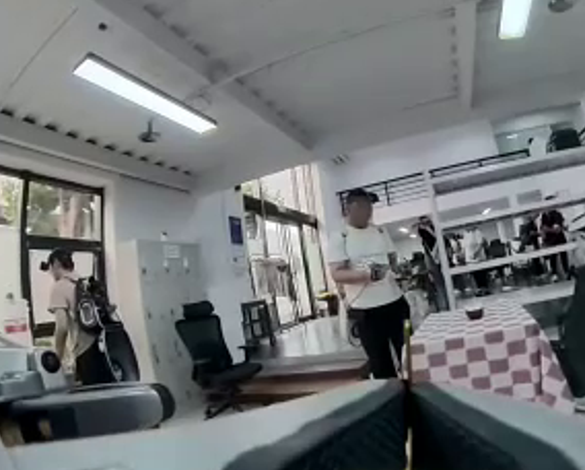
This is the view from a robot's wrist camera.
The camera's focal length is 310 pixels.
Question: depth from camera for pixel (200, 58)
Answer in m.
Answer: 2.36 meters

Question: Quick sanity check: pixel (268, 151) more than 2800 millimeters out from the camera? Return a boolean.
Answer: true

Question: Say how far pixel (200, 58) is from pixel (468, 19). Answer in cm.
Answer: 204 centimeters

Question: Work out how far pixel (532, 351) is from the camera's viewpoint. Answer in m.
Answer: 0.98 meters

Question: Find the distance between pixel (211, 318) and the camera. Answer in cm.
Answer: 354 centimeters

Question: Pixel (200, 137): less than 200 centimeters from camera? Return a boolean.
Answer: false

